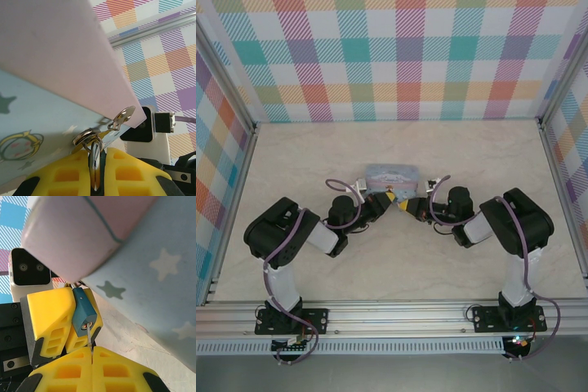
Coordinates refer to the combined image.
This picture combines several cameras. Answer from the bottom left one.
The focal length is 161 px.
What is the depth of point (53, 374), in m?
0.064
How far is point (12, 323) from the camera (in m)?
0.151
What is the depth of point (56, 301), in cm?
10.6
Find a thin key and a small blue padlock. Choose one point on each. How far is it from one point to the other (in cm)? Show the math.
Thin key: at (88, 334), depth ~ 11.1 cm
Small blue padlock: at (83, 312), depth ~ 9.9 cm
Offset across the image ~ 1.7 cm
Depth offset = 11.1 - 9.9 = 1.2 cm
Distance = sqrt(offset across the image**2 + depth offset**2) = sqrt(1.7**2 + 1.2**2) = 2.1 cm
